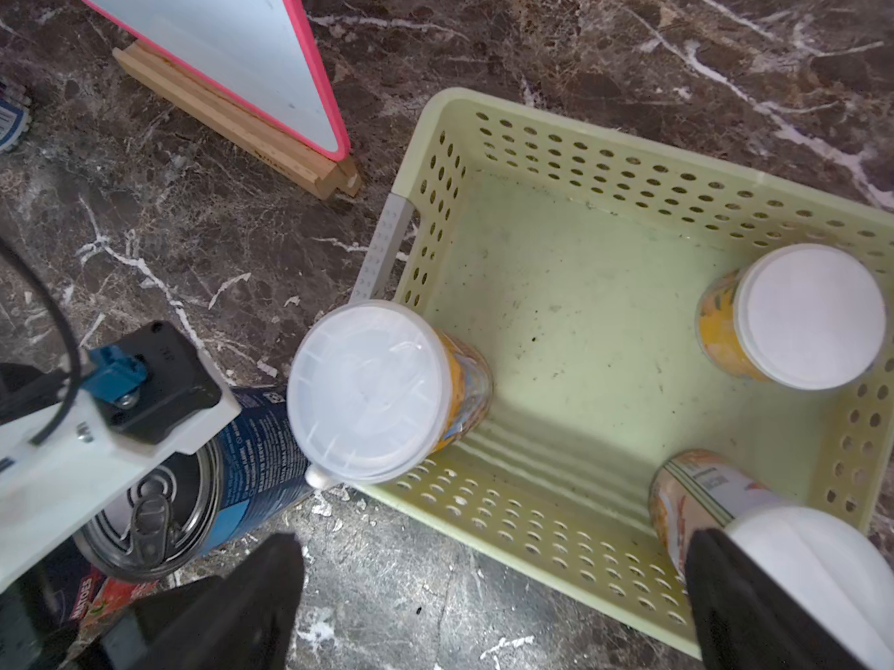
(1) Say whether the arm needs to shift left or right to align with the pale green basket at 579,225.
A: right B: left
Solution: A
(2) how much further forward from the fingertips to the dark can at 212,493
A: 15.1 cm B: 25.2 cm C: 9.1 cm
Solution: C
(3) Q: lateral offset of the dark can at 212,493 from the end effector's fingertips.
A: right: 13.5 cm B: left: 13.5 cm
Solution: B
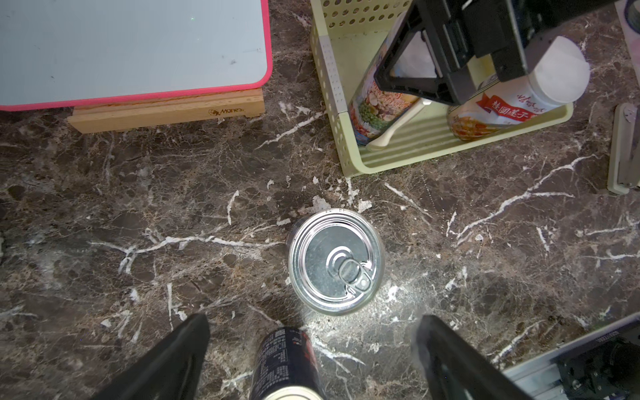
(4) Say whether the arm needs to shift left or right to align with the dark can at 285,371.
A: left B: right
Solution: A
(5) how much further forward from the fingertips to the pink-rimmed whiteboard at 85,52
A: 9.0 cm B: 5.2 cm C: 15.7 cm D: 3.0 cm
Solution: C
(6) Q: lateral offset of the pink-rimmed whiteboard from the end effector's fingertips.
A: right: 19.0 cm B: left: 19.0 cm
Solution: B
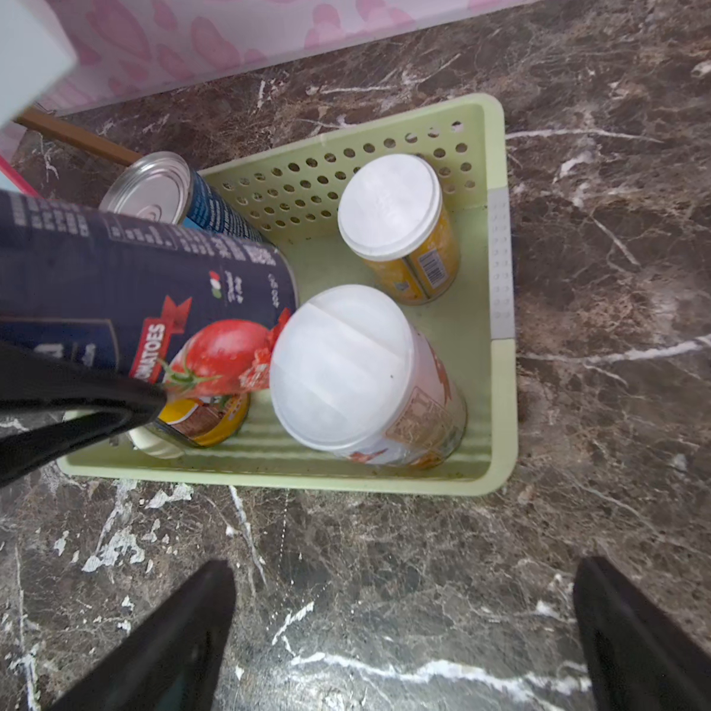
(7) Say whether the arm needs to shift left or right to align with the dark can at 160,302.
A: left B: right
Solution: A
(8) how much further forward from the fingertips to the large white-lidded can at 369,401
A: 3.3 cm B: 6.8 cm
Solution: B
(9) Q: lateral offset of the pale green basket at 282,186 from the end effector's fingertips.
A: left: 9.2 cm B: right: 9.2 cm
Solution: A
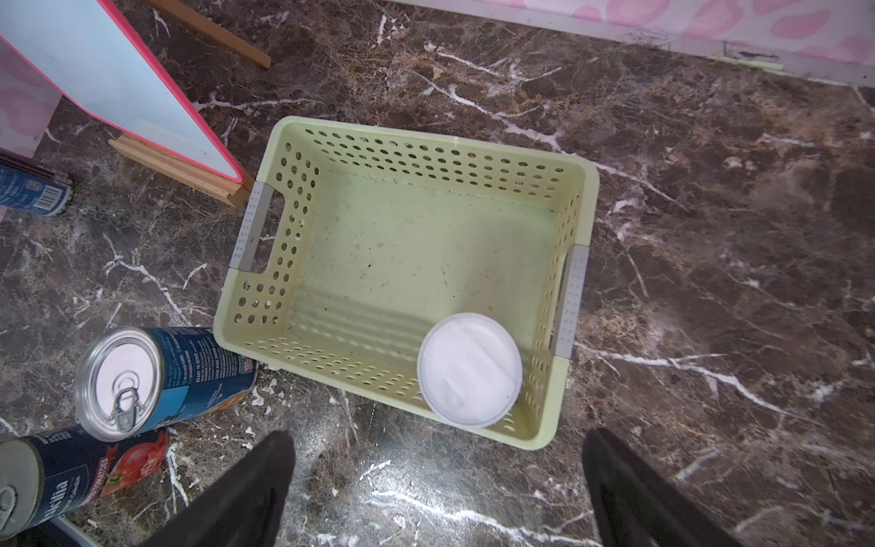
(10) Say whether the arm needs to shift left or right to align with the dark can at 156,377.
A: right B: left
Solution: B
(11) how much further forward from the fingertips to the dark can at 156,377
A: 3.0 cm B: 4.8 cm C: 12.3 cm D: 7.7 cm
Solution: C
(12) Q: lateral offset of the basket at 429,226 from the end effector's fingertips. Answer in centimeters.
Solution: Left: 0.7 cm.
